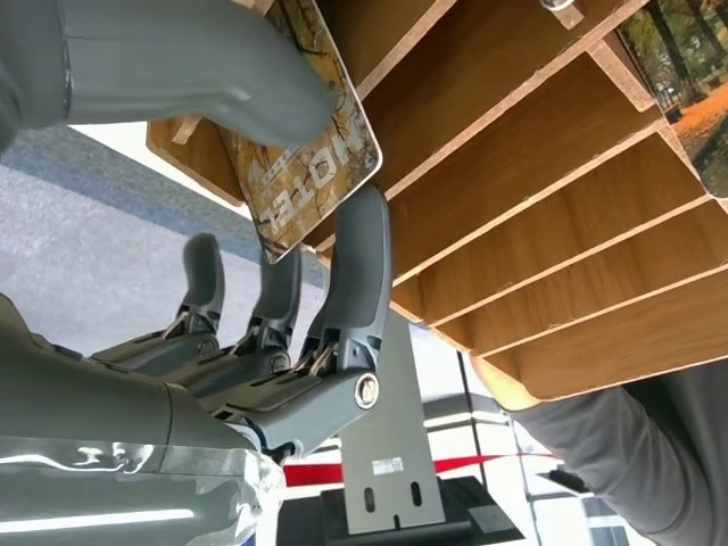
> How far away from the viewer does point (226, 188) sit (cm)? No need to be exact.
17 centimetres
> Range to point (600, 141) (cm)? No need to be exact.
13 centimetres
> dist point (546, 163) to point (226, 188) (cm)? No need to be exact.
10 centimetres
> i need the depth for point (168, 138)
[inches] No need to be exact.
6 inches
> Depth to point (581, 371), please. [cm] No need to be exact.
21 centimetres
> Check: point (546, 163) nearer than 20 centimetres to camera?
yes
